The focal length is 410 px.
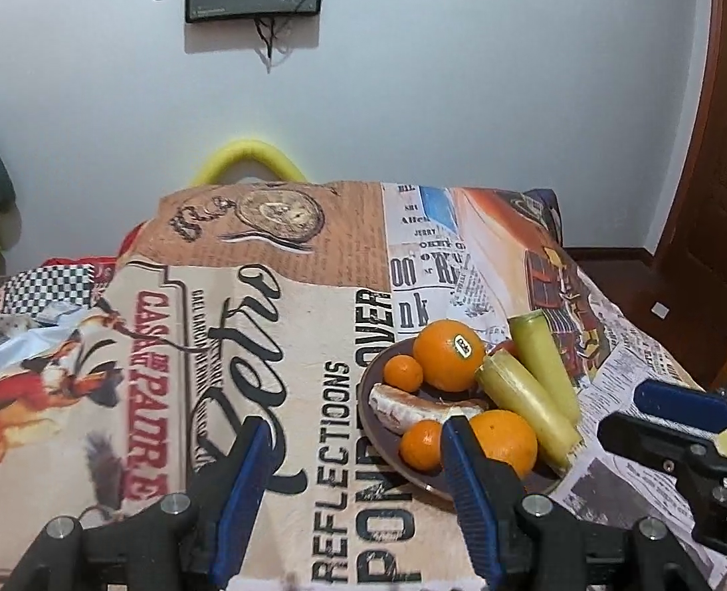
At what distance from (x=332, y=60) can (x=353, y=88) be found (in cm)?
11.6

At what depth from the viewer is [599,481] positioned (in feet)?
0.922

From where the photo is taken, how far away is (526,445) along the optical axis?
25.0cm

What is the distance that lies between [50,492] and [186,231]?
1.211 feet

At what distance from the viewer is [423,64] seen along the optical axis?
1.212 m

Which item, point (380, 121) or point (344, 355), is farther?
point (380, 121)

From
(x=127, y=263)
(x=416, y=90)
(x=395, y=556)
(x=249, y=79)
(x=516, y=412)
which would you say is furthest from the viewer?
(x=416, y=90)

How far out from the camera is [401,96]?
126.2 cm

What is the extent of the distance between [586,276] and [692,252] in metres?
1.780

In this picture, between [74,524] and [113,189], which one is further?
[113,189]

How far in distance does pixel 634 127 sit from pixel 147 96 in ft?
6.626

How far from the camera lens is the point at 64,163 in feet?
3.459

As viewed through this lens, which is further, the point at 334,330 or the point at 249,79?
the point at 249,79

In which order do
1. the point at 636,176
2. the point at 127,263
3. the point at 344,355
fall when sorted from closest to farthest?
1. the point at 344,355
2. the point at 127,263
3. the point at 636,176

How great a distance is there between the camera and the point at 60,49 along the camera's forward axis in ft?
2.770

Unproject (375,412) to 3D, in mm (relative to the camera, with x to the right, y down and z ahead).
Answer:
(9, 91, 310)

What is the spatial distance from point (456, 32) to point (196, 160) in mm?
973

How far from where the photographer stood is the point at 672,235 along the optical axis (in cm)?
177.1

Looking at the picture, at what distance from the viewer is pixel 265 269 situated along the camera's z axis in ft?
1.498

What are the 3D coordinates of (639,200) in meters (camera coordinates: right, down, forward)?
(1.474, -0.533, 1.789)

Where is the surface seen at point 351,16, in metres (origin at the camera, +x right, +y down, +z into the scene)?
(-0.035, -0.878, 1.071)

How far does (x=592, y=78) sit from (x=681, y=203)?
90.2 cm

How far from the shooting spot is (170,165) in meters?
1.193
